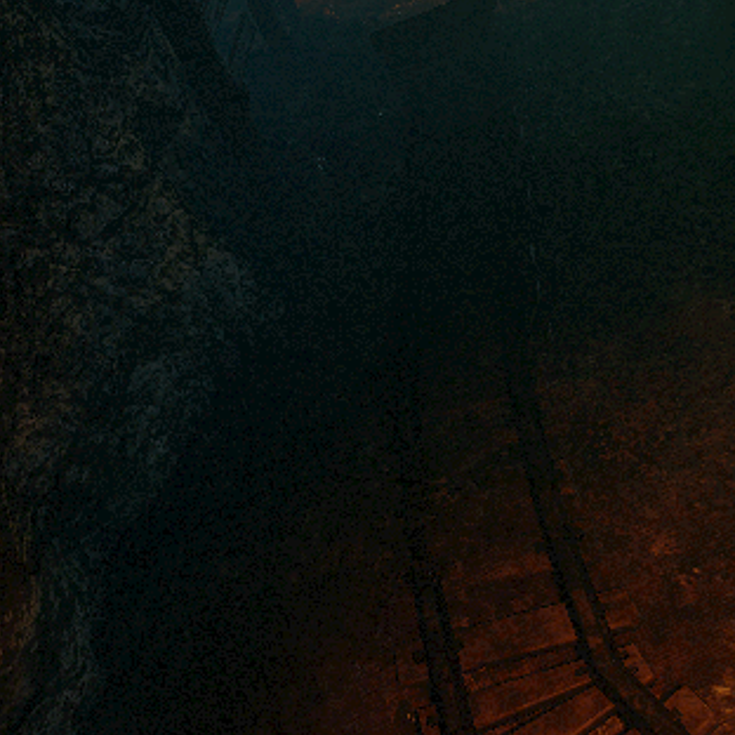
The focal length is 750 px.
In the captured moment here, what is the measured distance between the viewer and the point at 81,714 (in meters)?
4.23

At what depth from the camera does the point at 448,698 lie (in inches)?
138

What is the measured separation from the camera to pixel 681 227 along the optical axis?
16.9 feet

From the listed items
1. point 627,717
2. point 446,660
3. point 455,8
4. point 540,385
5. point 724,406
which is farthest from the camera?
point 455,8

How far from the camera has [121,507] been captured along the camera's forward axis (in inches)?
200

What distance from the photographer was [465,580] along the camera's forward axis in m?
3.97

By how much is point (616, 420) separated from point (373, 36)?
4572 mm

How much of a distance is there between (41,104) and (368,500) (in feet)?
10.5

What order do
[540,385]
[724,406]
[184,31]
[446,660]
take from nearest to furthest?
[446,660] → [724,406] → [540,385] → [184,31]

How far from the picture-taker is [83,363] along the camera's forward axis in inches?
187

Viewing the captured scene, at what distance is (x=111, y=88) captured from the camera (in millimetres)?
5765

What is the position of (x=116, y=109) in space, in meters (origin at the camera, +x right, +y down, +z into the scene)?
(-1.81, -1.85, 5.26)

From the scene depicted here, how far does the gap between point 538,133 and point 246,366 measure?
3226 millimetres

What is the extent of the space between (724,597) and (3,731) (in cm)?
357

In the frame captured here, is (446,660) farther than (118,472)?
No

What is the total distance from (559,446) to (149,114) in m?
4.28

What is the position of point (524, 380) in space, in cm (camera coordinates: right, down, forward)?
(93, 7, 459)

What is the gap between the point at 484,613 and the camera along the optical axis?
12.7ft

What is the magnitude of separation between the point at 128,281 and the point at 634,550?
3594 millimetres

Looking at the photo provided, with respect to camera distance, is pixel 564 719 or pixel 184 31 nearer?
pixel 564 719

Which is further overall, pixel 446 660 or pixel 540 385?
pixel 540 385

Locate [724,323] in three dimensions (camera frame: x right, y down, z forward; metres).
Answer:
(2.07, -0.26, 4.54)

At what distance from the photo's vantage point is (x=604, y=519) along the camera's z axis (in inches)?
158
